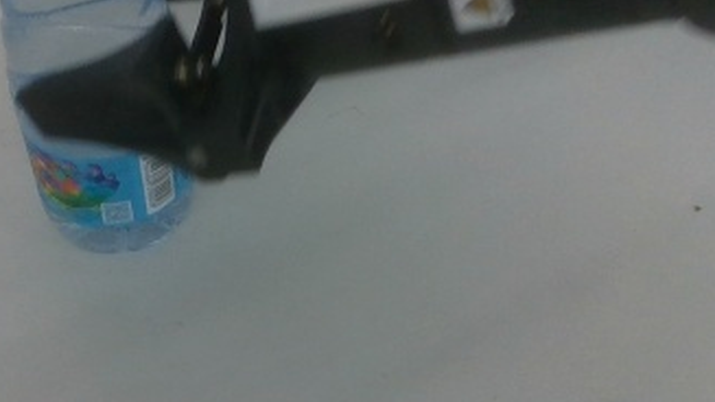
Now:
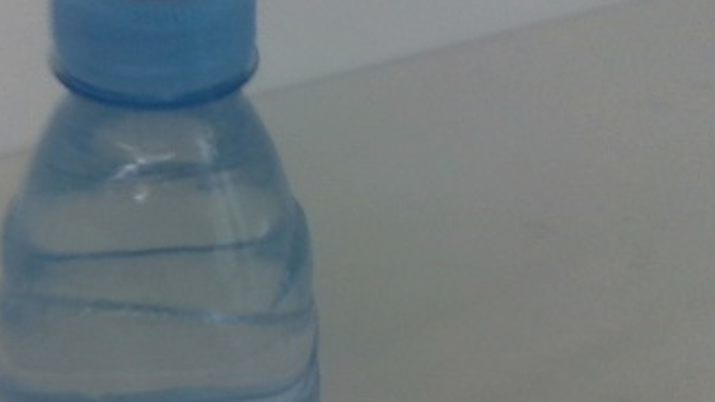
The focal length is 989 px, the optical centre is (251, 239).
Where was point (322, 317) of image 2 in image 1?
hidden
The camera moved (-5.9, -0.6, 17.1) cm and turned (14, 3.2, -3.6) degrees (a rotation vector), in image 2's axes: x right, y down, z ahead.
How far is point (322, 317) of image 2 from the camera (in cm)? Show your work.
In image 1: hidden, so can't triangulate
Depth ≈ 36.7 cm
